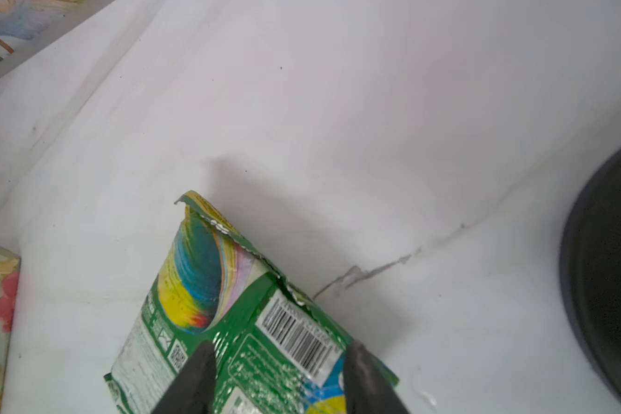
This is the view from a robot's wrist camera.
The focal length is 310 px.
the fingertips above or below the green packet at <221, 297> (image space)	below
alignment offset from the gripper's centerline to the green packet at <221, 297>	2.5 centimeters to the left / 2.4 centimeters down
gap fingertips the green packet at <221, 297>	5.8 centimeters
